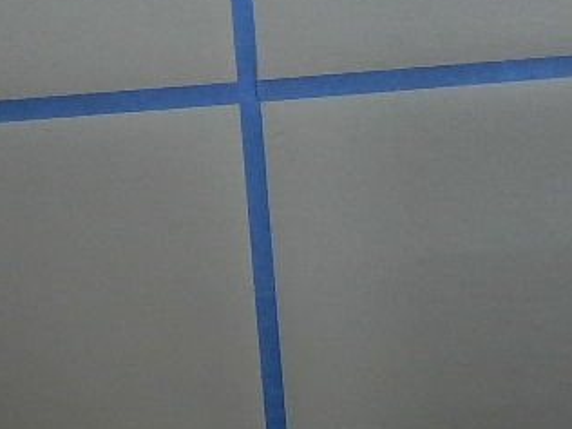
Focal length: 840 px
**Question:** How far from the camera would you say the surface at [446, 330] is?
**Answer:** 394mm from the camera.

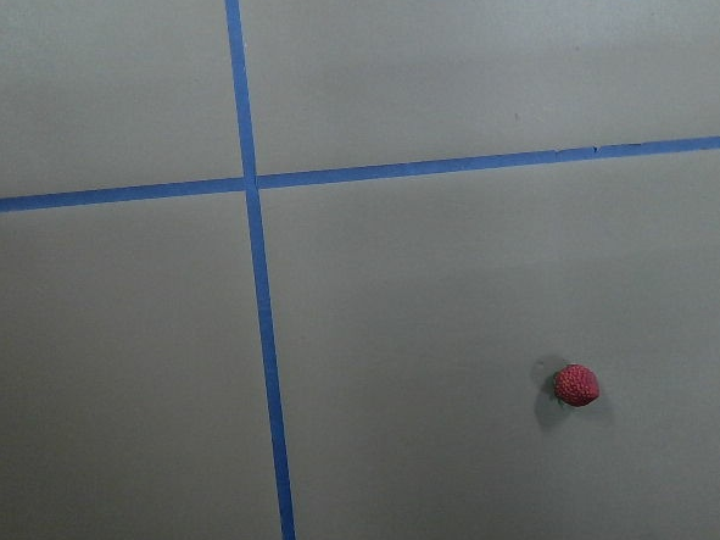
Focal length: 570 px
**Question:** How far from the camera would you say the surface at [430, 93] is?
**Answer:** 432mm from the camera.

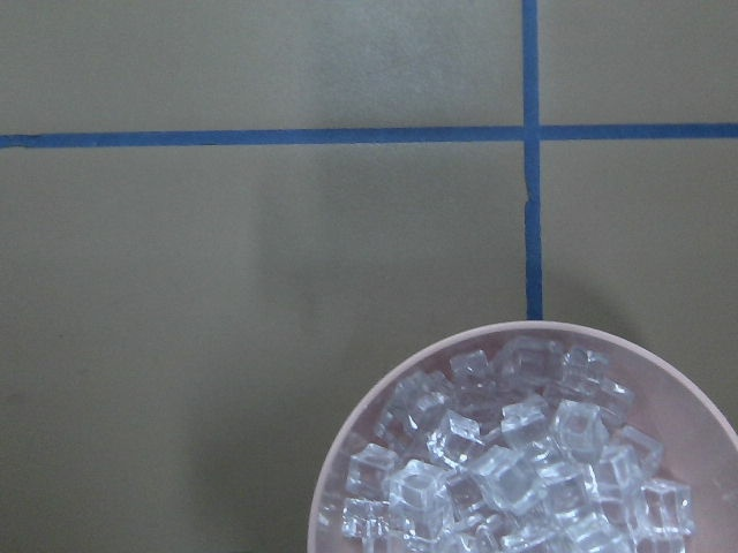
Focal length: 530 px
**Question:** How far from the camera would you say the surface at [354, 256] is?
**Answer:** 346mm from the camera.

